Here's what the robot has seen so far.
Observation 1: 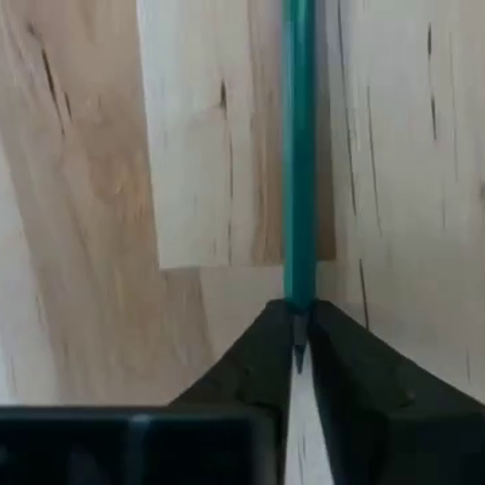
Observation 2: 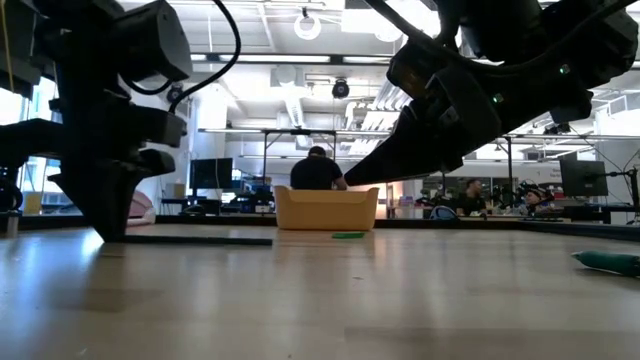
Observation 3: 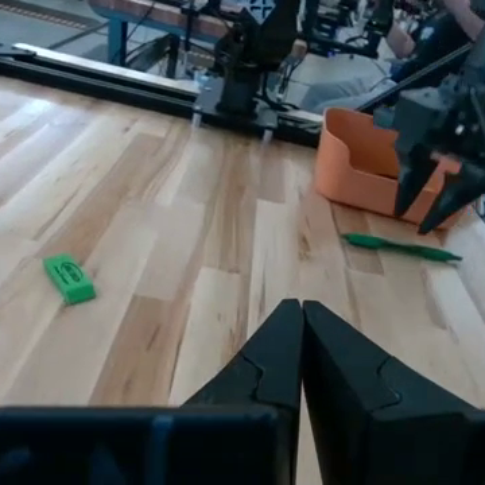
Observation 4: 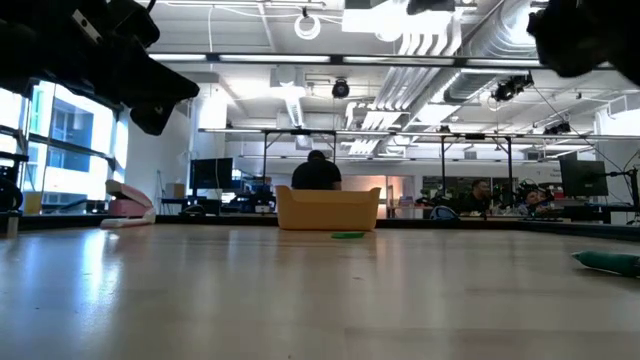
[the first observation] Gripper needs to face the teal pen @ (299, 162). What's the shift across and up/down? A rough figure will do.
I'd say 4 mm to the left and 41 mm up.
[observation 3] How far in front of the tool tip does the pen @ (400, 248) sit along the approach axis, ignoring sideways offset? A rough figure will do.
Roughly 347 mm ahead of the tips.
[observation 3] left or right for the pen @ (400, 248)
Right, as far as I can tell.
